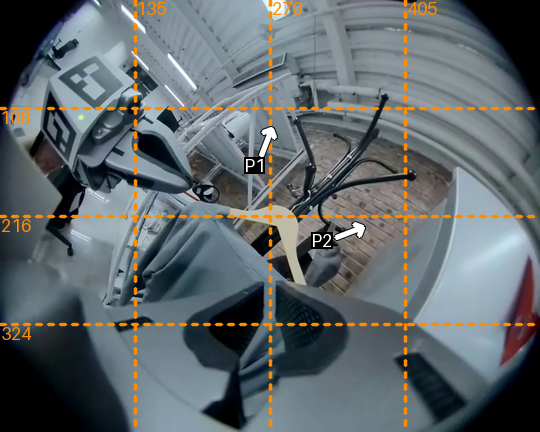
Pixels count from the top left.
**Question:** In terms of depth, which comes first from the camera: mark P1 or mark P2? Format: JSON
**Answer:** {"value": "mark P2"}

